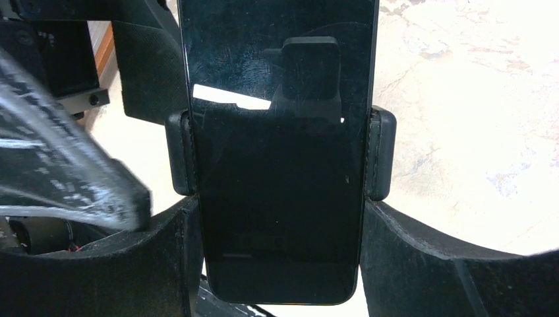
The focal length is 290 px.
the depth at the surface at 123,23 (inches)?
5.7 inches from the camera.
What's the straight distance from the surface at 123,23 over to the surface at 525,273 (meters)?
Roughly 0.179 meters in a straight line.
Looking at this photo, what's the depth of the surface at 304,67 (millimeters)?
About 106 millimeters.
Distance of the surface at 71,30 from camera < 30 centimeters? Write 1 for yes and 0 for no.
1
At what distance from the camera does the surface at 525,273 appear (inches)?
Estimated at 1.8 inches.
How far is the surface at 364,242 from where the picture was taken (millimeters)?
Looks like 121 millimeters.
